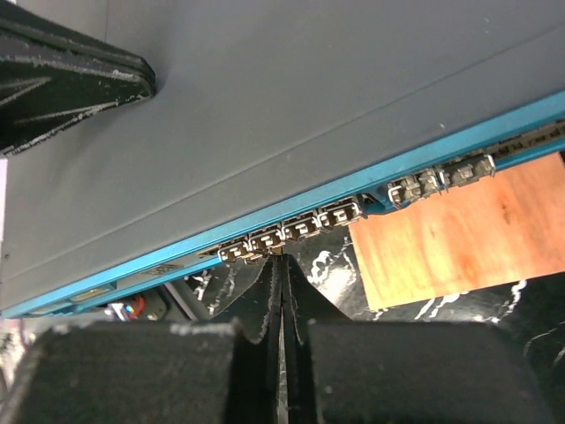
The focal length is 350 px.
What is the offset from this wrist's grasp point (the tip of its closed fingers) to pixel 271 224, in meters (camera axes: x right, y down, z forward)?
(-0.003, -0.016, -0.031)

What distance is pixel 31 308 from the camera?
0.17 metres

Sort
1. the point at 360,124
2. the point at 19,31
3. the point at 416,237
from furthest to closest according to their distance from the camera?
the point at 416,237
the point at 19,31
the point at 360,124

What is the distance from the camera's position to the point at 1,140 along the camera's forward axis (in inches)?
5.97

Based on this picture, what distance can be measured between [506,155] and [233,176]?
0.09 m

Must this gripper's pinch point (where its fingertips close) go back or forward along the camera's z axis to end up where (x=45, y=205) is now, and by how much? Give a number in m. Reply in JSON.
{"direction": "forward", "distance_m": 0.036}

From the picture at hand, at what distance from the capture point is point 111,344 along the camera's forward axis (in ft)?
0.11

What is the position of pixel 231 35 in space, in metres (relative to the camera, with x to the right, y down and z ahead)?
(-0.022, -0.072, 0.137)

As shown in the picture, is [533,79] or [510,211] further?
[510,211]

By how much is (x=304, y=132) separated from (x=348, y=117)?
1.5 centimetres

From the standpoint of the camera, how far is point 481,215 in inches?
13.86

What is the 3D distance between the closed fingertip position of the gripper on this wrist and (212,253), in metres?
0.03

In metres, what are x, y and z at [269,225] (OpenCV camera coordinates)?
(-0.006, 0.003, 0.120)

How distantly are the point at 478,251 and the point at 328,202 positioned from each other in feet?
1.00

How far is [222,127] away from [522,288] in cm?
34.3

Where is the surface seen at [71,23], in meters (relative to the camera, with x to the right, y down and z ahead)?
(-0.130, -0.117, 0.207)

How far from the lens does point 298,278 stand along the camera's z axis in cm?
11.1

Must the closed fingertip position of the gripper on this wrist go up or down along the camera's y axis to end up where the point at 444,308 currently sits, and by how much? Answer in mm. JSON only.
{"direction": "down", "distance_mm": 81}

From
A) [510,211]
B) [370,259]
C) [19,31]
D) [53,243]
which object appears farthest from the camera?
[370,259]

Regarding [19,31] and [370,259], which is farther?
[370,259]

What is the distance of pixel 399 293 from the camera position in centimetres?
38.6

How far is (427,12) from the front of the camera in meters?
0.10

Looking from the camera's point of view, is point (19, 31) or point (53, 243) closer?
point (19, 31)

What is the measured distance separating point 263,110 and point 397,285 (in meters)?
0.32

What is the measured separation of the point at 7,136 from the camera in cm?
15.2

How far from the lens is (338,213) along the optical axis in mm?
110
